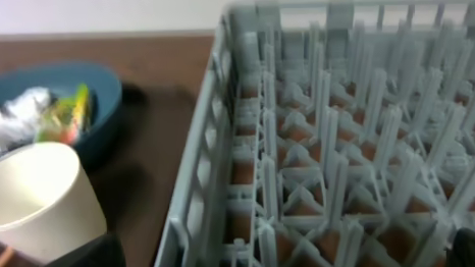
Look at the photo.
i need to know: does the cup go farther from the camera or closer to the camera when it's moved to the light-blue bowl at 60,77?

Farther.

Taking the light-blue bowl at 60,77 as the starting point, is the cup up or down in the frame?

Down.

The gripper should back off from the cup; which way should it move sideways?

Right.

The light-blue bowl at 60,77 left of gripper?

Yes.

